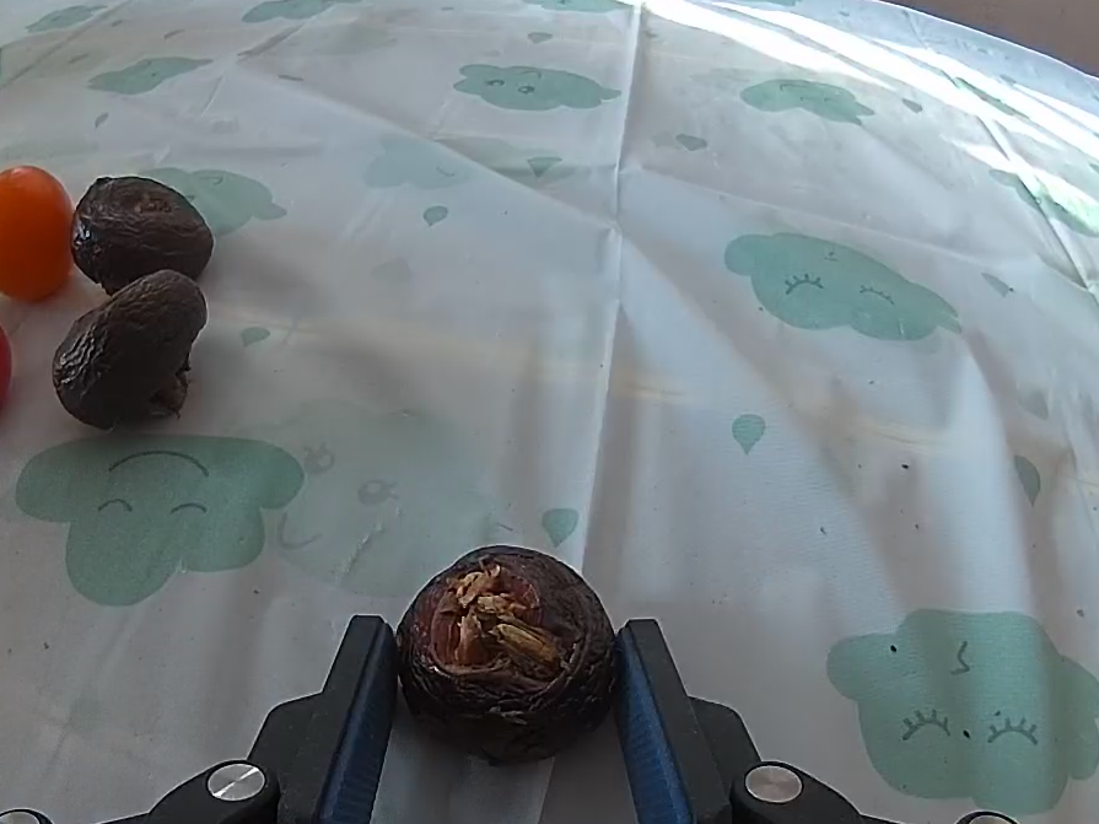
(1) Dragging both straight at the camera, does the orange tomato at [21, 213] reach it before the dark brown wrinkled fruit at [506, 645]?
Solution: no
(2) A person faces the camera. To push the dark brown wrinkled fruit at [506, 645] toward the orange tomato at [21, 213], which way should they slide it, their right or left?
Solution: right
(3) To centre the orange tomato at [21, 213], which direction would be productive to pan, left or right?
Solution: left
